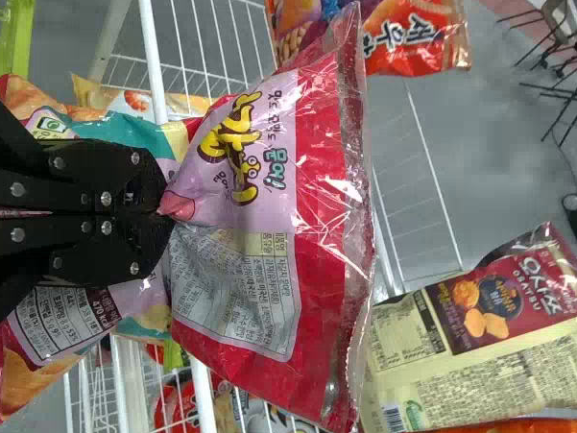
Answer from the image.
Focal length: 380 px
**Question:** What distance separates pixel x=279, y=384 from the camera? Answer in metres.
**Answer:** It's 0.14 metres away.

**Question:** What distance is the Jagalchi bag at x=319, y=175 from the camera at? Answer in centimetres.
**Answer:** It's about 15 centimetres away.

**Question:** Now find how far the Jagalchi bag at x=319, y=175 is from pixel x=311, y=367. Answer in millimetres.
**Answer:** It's about 72 millimetres.

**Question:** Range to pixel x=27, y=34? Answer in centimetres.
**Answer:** The camera is 36 centimetres from pixel x=27, y=34.

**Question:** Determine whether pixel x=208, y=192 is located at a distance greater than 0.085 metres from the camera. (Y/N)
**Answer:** Y

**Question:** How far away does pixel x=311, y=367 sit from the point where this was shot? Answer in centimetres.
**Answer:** Approximately 14 centimetres.

